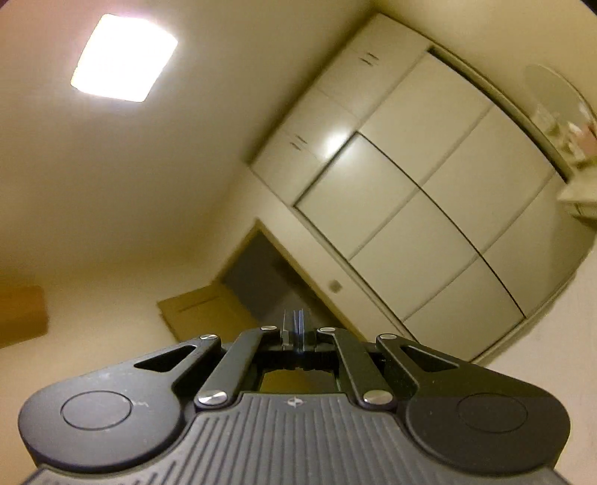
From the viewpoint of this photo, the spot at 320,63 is 1.80 metres away.
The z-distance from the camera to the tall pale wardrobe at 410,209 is 1.64 metres.
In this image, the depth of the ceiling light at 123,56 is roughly 0.67 metres.
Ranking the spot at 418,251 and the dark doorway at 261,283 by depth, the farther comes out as the dark doorway at 261,283.
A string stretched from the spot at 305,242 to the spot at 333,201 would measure 0.36 metres.
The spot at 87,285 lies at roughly 1.64 metres from the camera.
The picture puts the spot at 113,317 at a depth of 1.62 metres.
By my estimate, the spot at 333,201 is 1.92 metres from the camera.
